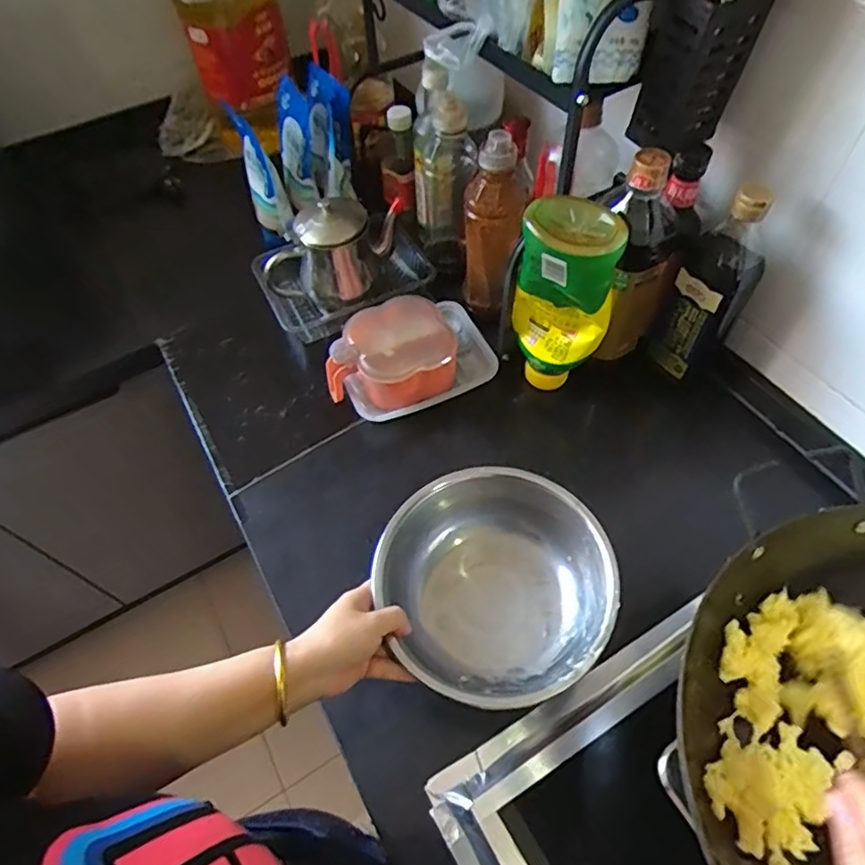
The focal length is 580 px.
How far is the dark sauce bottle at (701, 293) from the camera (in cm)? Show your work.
Opposite edges: (770, 193), (661, 369)
Real size ≈ 21.6 cm
Size in pixels = √((770 − 661)² + (369 − 193)²) = 207 px
Depth = focal length × real size / size in pixels = 580 × 21.6 / 207 = 60.5 cm
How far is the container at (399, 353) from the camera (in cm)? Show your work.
Opposite edges: (328, 351), (457, 351)
Real size ≈ 15.8 cm
Size in pixels = 457 − 328 = 129 px
Depth = focal length × real size / size in pixels = 580 × 15.8 / 129 = 71.0 cm
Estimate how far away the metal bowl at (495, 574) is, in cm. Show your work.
Opposite edges: (370, 589), (621, 589)
Real size ≈ 22.7 cm
Size in pixels = 621 − 370 = 251 px
Depth = focal length × real size / size in pixels = 580 × 22.7 / 251 = 52.5 cm
